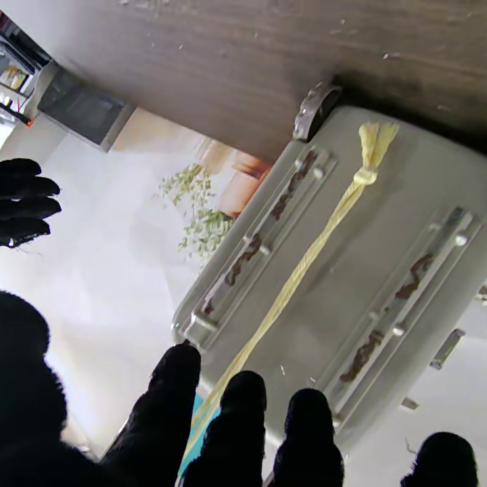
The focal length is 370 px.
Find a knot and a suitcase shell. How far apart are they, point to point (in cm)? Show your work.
Knot: pixel (365, 176), depth ≈ 27.1 cm
Suitcase shell: pixel (356, 335), depth ≈ 25.4 cm
Gap in the image plane ≈ 11.4 cm
Depth gap = 27.1 - 25.4 = 1.7 cm
Total distance = √(gap in the image plane² + depth gap²) = √(11.4² + 1.7²) = 11.5 cm
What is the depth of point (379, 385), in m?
0.252
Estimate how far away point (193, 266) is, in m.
0.616
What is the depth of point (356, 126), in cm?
29.6
